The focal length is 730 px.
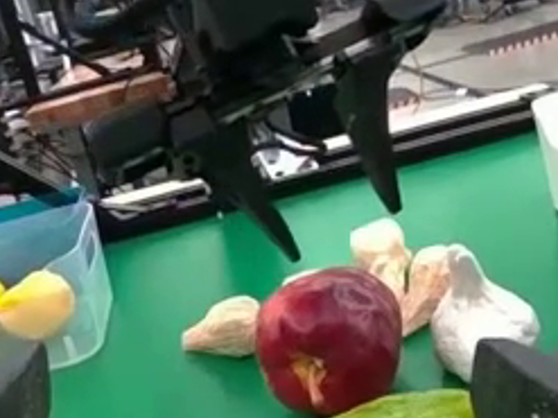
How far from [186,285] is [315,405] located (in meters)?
0.271

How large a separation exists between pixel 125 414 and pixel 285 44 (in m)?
0.246

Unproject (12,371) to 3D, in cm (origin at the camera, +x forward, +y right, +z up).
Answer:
(9.0, -3.3, -2.0)

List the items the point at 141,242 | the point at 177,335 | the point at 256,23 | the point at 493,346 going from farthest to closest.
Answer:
1. the point at 141,242
2. the point at 177,335
3. the point at 256,23
4. the point at 493,346

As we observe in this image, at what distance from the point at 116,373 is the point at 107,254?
0.892 ft

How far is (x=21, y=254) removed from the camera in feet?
2.136

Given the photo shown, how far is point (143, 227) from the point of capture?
817mm

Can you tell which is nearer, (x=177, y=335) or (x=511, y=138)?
(x=177, y=335)

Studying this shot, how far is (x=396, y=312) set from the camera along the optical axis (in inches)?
15.97

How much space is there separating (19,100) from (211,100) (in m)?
2.321

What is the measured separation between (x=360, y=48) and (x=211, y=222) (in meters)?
0.430

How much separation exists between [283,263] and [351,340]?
0.257 metres

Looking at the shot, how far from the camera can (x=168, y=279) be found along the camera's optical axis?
65.9 cm

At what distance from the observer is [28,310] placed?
0.543 m

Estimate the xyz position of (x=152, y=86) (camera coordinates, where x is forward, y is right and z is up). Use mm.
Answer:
(2345, -400, 380)

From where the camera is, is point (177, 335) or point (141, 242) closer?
point (177, 335)

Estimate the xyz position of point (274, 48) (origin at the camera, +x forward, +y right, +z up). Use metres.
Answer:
(0.359, -0.003, 0.075)

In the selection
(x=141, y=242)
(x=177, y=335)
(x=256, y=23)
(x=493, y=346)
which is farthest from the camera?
(x=141, y=242)

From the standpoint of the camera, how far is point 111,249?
77.9cm

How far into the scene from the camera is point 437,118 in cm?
85.9

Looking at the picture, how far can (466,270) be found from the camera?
1.346 feet

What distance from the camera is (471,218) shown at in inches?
24.70

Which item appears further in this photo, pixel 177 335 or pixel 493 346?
pixel 177 335
